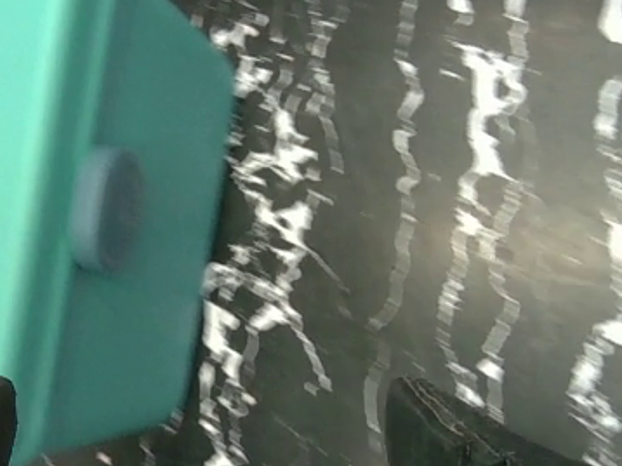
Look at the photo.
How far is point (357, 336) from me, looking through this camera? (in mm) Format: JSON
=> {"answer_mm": 344}
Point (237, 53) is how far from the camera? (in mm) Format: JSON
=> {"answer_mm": 386}
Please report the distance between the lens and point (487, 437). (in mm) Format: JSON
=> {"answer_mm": 105}
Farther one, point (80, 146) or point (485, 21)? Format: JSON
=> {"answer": "point (485, 21)"}
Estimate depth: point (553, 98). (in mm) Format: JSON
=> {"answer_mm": 334}
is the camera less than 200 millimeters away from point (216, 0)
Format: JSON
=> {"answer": false}
